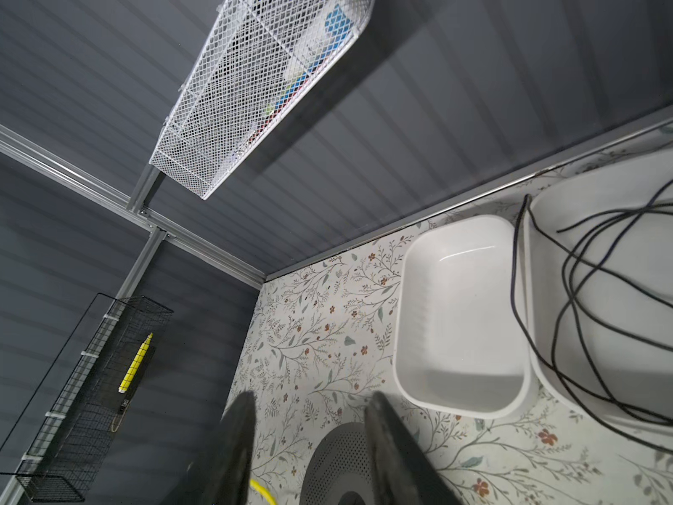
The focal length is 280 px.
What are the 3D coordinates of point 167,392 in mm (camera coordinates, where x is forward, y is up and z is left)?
(757, -366, 474)

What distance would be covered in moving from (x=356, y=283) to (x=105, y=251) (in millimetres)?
690

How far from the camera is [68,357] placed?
0.624m

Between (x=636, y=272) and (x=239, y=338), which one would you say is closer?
(x=636, y=272)

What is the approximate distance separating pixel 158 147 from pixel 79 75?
0.262 metres

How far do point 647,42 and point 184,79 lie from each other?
0.621 meters

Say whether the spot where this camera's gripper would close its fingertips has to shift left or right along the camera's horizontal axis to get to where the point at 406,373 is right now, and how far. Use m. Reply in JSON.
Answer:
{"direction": "right", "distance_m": 0.105}

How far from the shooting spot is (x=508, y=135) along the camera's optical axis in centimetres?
46.4

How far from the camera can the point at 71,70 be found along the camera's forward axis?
0.463 metres

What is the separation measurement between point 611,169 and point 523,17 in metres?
0.189

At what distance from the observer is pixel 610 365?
1.027ft

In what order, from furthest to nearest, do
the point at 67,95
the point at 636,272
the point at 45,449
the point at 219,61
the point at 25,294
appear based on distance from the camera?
the point at 25,294 → the point at 45,449 → the point at 67,95 → the point at 219,61 → the point at 636,272

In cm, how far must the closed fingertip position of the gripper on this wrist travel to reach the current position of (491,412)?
28.9

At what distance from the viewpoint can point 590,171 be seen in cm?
34.6

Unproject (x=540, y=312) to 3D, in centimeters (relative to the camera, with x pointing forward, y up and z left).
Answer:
(33.5, -6.1, -22.2)

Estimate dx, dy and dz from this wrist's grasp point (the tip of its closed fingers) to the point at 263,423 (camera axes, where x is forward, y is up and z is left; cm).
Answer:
(55.8, -32.4, 16.3)

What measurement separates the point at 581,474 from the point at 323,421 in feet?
1.196

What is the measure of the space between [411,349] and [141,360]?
0.586 meters

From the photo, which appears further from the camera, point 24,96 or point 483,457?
point 24,96

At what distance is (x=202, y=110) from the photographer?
45.4 cm

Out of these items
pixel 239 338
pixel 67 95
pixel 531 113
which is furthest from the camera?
pixel 239 338

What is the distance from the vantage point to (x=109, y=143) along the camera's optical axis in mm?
605

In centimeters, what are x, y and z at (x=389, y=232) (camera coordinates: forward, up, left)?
(66.2, 4.3, -11.6)

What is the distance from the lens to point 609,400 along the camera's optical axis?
0.977 ft

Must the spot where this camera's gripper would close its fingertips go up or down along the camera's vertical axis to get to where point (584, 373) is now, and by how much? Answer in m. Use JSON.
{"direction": "down", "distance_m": 0.068}

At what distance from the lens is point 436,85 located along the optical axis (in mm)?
415
